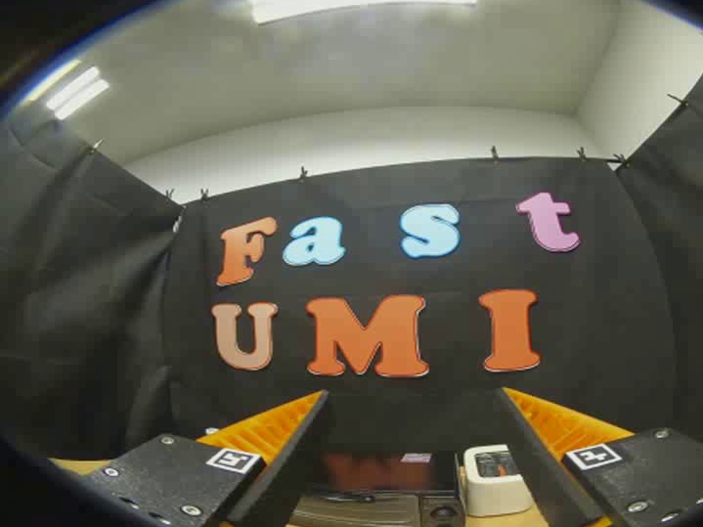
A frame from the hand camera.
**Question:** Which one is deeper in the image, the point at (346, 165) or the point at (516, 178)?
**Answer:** The point at (346, 165).

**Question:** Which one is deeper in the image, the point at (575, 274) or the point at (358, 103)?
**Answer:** The point at (358, 103).

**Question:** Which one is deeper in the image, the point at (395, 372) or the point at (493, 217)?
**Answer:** The point at (493, 217).

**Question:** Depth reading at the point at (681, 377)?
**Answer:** 16.6 inches.

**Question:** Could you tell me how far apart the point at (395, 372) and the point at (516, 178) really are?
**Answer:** 33.6 inches.

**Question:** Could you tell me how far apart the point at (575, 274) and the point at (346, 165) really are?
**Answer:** 68.8 inches.

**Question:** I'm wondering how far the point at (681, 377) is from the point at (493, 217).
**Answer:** 32.5 inches.

